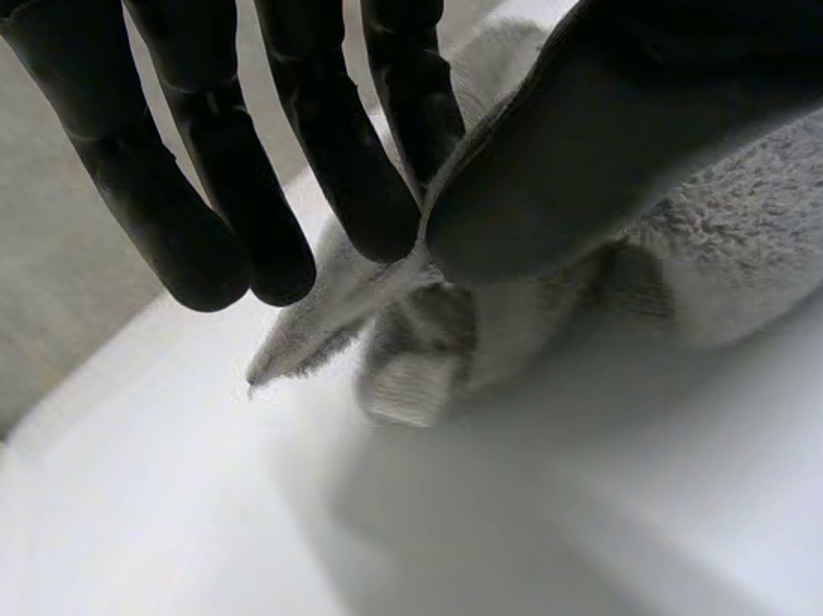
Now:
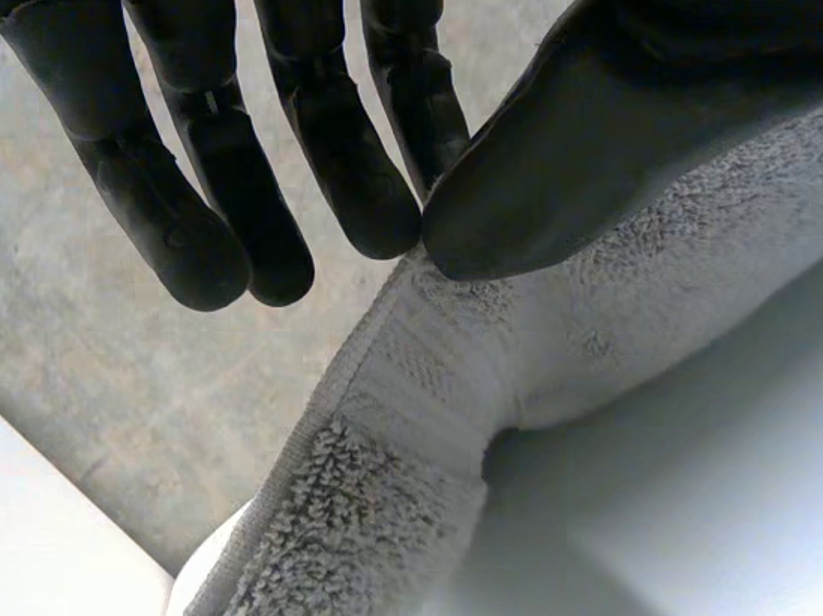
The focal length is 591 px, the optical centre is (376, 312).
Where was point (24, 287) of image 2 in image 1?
out of view
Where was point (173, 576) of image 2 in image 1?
[0, 439]
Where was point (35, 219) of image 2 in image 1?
out of view
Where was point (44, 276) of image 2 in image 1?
out of view
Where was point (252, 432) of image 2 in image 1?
[76, 302]
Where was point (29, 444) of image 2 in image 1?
out of view
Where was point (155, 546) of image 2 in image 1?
out of view
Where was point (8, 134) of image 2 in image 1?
out of view
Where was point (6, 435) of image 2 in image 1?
out of view
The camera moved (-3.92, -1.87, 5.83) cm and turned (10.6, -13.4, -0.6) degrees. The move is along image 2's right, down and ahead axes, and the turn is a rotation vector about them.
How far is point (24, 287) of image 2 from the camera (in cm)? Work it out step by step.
In image 1: out of view, so can't triangulate
Estimated depth ≈ 56.8 cm
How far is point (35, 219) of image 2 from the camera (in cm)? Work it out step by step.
In image 1: out of view, so can't triangulate
Estimated depth ≈ 56.3 cm
